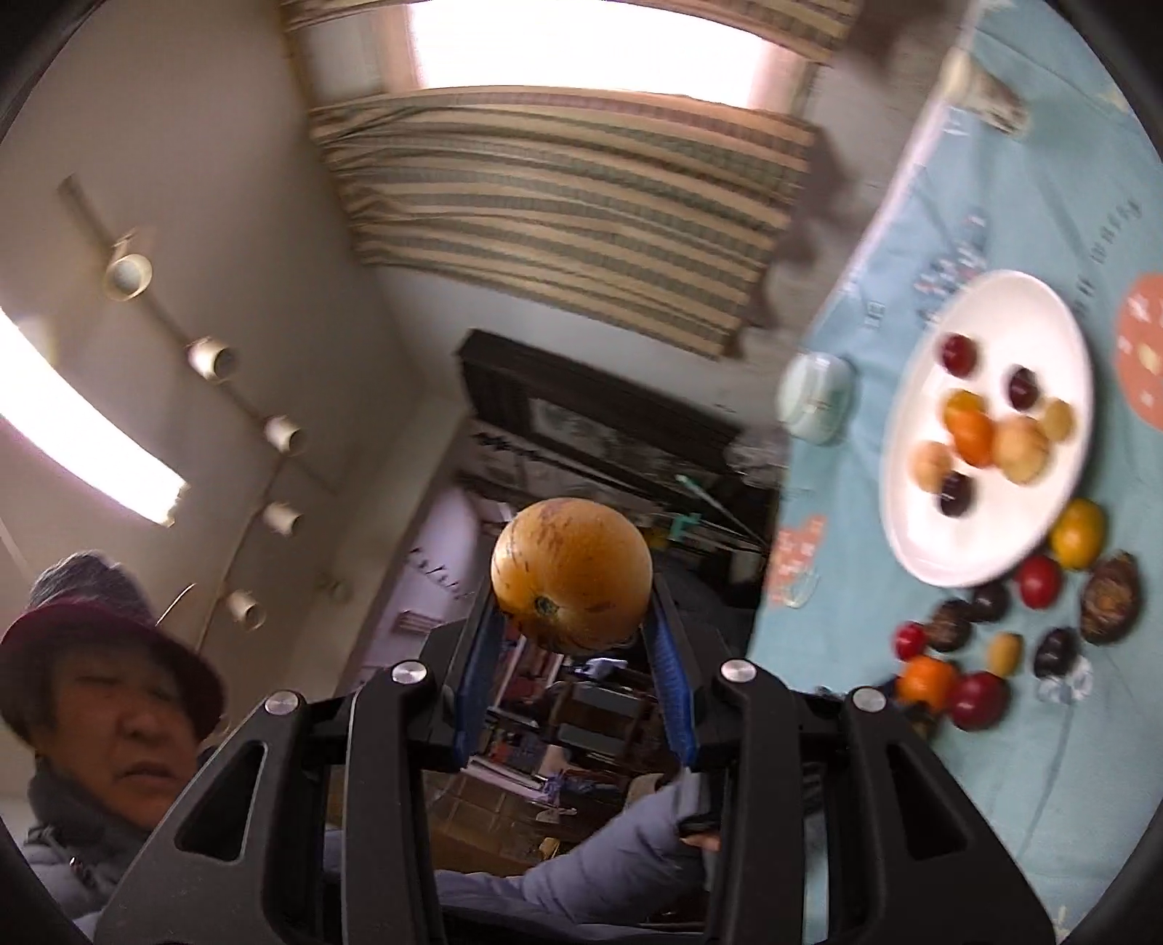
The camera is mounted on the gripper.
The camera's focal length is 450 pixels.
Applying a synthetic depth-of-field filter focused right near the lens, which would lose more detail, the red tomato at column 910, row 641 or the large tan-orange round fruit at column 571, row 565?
The red tomato.
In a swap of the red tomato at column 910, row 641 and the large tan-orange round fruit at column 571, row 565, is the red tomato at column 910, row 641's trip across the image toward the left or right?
Left.
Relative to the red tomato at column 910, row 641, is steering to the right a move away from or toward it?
Toward.
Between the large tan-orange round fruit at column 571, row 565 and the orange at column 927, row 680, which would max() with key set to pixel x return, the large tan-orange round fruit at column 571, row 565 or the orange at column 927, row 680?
The orange.
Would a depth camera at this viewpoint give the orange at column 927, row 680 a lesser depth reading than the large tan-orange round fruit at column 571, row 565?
No.
